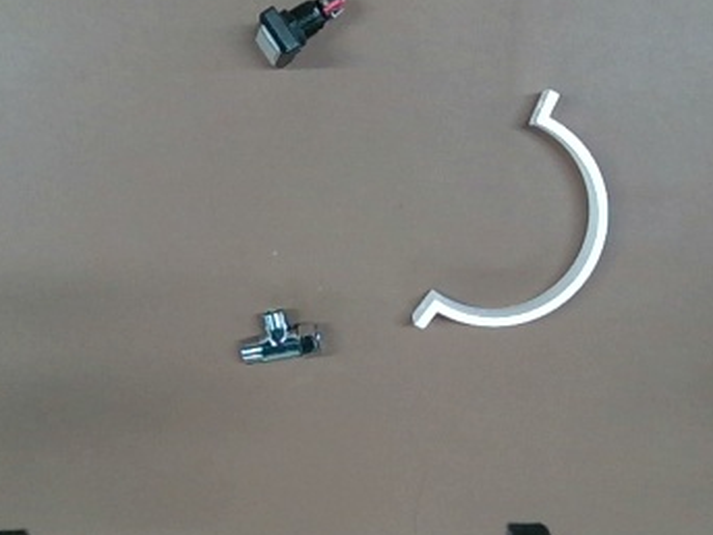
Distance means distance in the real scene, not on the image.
Straight-line distance, the spot at (676, 419) to the spot at (622, 278): 11.9 cm.
The spot at (676, 419) has a depth from the camera of 62.7 cm.
The spot at (54, 150) is at a depth of 58.8 cm.
From the viewpoint of this photo, the spot at (645, 507) is 63.9 cm away.
